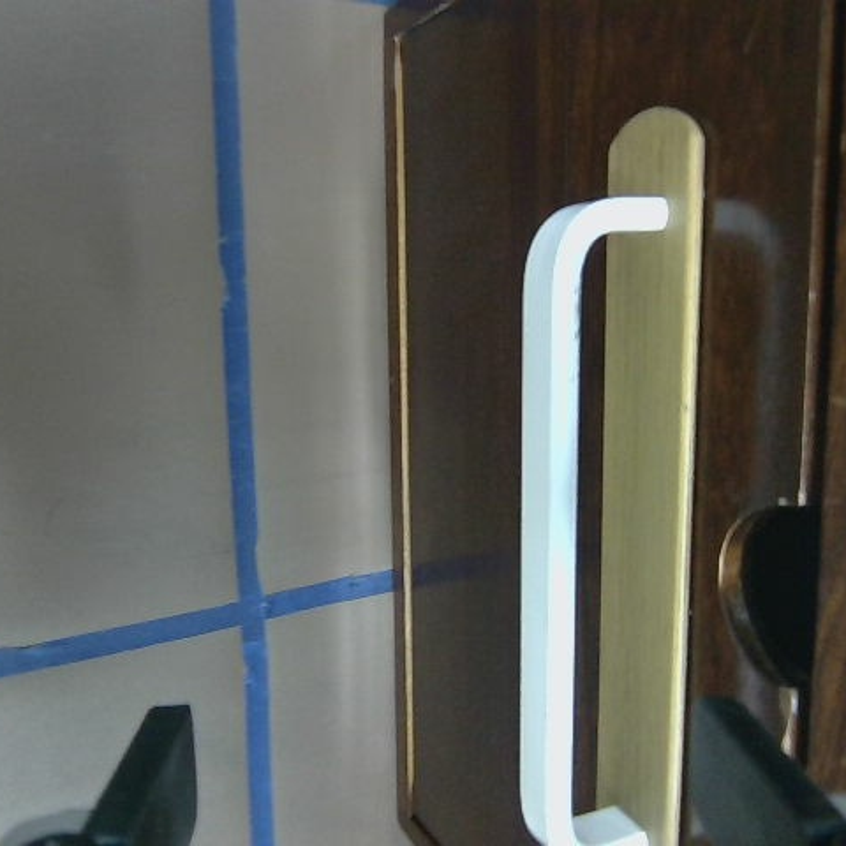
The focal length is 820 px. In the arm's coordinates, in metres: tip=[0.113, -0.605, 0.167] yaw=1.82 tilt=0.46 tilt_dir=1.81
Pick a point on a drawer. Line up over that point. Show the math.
Drawer: pixel (467, 443)
Going straight down, the gripper lands at: (210, 530)
Offset right in the image ≈ 0.079 m
Offset up in the image ≈ 0.035 m
Image right, in the arm's axes = (cos(yaw), sin(yaw)) = (cos(1.82), sin(1.82)) = (-0.247, 0.969)
Image up, in the arm's axes = (-sin(yaw), cos(yaw)) = (-0.969, -0.247)
Move = offset right × image right + offset up × image up = 0.079 × (-0.247, 0.969) + 0.035 × (-0.969, -0.247) = (-0.053, 0.068) m
Goal = tip + move = (0.113, -0.605) + (-0.053, 0.068) = (0.060, -0.537) m
Distance to move = √((-0.053)² + 0.068²) = 0.086 m
Lined up already (within 0.02 m)? 0.086 ≥ 0.02, so no
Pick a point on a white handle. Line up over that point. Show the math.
White handle: pixel (556, 531)
Going straight down, the gripper lands at: (210, 530)
Offset right in the image ≈ 0.041 m
Offset up in the image ≈ 0.029 m
Image right, in the arm's axes = (cos(yaw), sin(yaw)) = (cos(1.82), sin(1.82)) = (-0.247, 0.969)
Image up, in the arm's axes = (-sin(yaw), cos(yaw)) = (-0.969, -0.247)
Move = offset right × image right + offset up × image up = 0.041 × (-0.247, 0.969) + 0.029 × (-0.969, -0.247) = (-0.038, 0.033) m
Goal = tip + move = (0.113, -0.605) + (-0.038, 0.033) = (0.075, -0.572) m
Distance to move = √((-0.038)² + 0.033²) = 0.050 m
Lined up already (within 0.02 m)? 0.050 ≥ 0.02, so no
